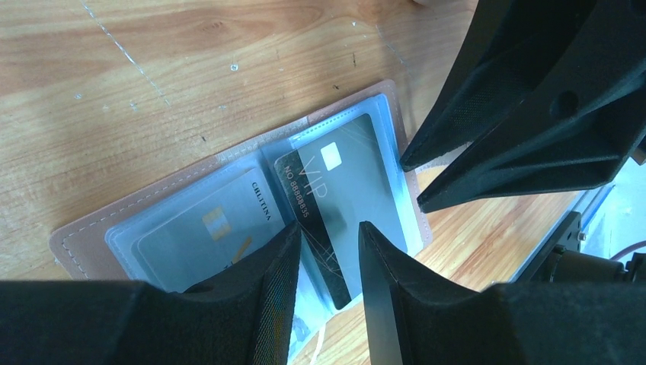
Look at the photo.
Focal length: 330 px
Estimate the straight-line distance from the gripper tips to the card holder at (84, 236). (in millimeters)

Roughly 90 millimetres.

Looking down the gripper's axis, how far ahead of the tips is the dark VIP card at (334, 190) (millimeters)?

The dark VIP card at (334, 190) is 18 millimetres ahead.

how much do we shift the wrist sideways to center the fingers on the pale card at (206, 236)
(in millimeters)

Roughly 47 millimetres left.

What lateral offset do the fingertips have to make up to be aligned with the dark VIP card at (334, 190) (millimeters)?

Probably 3 millimetres right.

